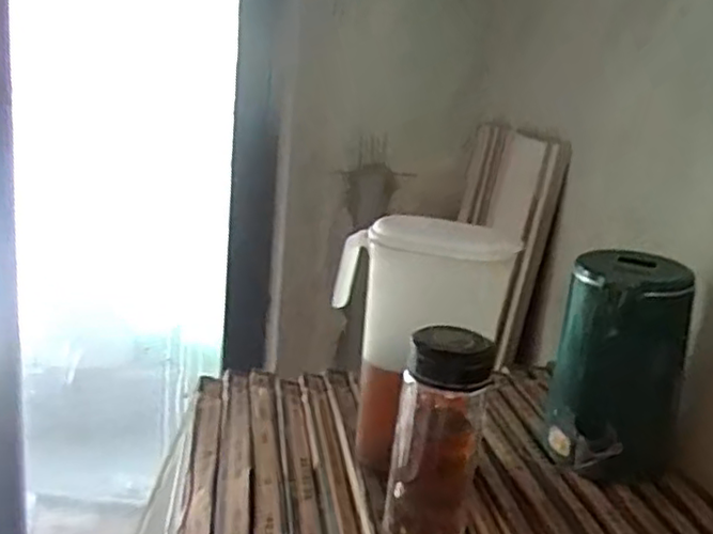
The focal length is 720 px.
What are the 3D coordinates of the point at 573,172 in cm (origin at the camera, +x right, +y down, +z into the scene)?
(33.7, -14.7, 111.1)

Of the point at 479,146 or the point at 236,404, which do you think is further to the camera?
the point at 479,146

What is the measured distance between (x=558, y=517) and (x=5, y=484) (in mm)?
1550

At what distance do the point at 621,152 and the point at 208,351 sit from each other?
5.393 feet

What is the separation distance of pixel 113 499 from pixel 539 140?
6.965ft

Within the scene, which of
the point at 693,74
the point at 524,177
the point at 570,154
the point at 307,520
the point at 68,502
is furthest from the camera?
the point at 68,502

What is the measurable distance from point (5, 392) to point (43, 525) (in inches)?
36.77

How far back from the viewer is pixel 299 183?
1646mm

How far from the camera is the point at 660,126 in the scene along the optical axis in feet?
2.833

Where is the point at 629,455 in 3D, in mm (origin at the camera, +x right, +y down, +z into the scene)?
(280, 194, 734)

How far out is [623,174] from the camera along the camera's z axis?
0.938 meters

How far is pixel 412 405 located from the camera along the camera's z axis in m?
0.591

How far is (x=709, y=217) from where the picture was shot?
0.806 metres

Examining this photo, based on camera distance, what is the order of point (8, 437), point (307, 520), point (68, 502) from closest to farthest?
point (307, 520)
point (8, 437)
point (68, 502)

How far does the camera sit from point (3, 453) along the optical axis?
5.807ft

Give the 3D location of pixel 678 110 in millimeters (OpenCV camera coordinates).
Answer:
(373, -181, 824)

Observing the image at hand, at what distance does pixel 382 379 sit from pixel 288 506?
154mm

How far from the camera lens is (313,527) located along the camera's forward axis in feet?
2.254

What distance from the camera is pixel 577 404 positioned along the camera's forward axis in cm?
72.7

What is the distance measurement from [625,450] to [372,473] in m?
0.259

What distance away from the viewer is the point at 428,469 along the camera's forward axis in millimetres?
598

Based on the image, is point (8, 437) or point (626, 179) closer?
point (626, 179)

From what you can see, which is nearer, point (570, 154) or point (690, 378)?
point (690, 378)
